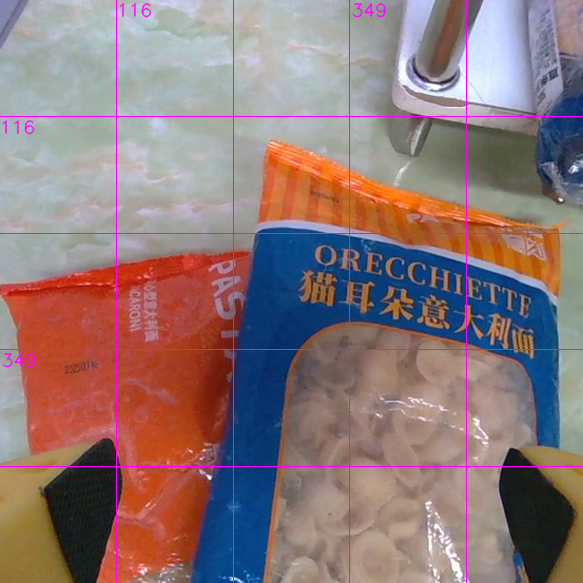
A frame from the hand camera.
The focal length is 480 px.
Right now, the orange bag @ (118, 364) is 16.1 centimeters from the gripper tips.
